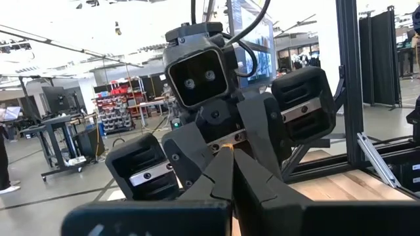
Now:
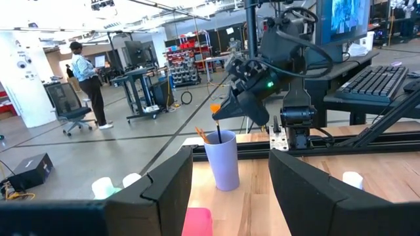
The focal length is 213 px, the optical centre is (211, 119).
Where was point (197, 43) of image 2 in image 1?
[130, 89]
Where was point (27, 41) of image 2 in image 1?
out of view
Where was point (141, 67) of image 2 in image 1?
[64, 114]
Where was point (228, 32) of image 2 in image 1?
[161, 78]
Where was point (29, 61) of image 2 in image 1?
out of view
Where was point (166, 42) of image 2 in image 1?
[95, 88]
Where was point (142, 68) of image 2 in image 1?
[65, 116]
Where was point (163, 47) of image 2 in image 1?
[92, 93]
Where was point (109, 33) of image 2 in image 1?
[21, 77]
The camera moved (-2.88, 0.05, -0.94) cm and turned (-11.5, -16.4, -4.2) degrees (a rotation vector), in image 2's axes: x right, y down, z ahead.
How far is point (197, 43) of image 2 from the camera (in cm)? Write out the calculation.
Same point in image 1: (130, 89)
Lens distortion: small
Corrected for the turn = (130, 89) rotated by (11.5, 16.4, 4.2) degrees = (196, 43)
Disparity in x = 196 - 197 = -1 px, too small to triangulate
Estimated depth: about 517.7 cm
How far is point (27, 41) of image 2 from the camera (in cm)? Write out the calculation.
Same point in image 1: out of view, so can't triangulate
Estimated depth: about 474.3 cm
